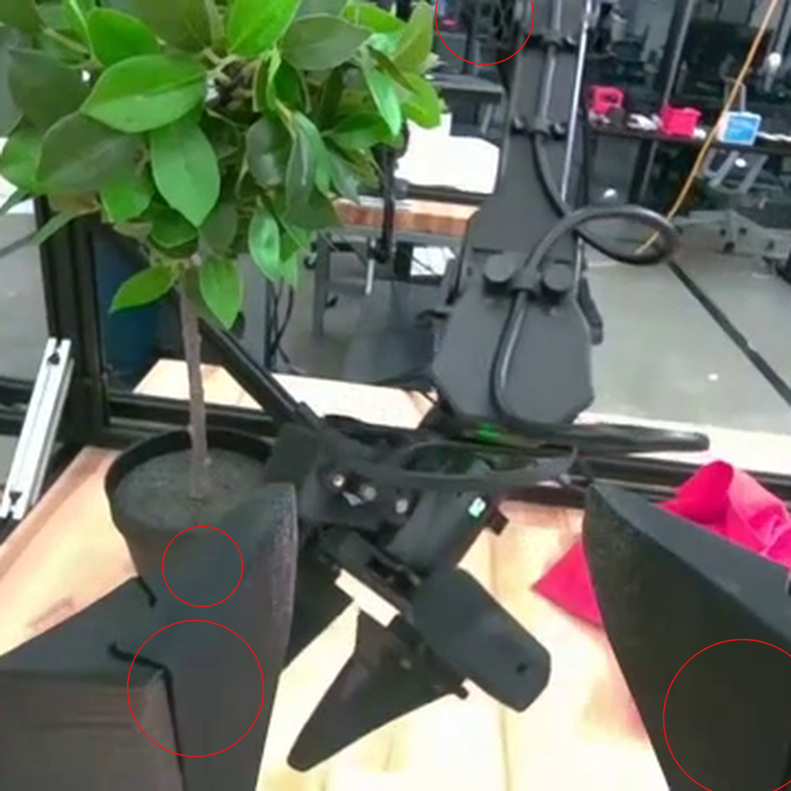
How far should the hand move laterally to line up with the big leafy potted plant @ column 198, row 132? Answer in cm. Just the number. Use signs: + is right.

-8.4

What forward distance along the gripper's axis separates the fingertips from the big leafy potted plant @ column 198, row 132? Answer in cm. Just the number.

19.4

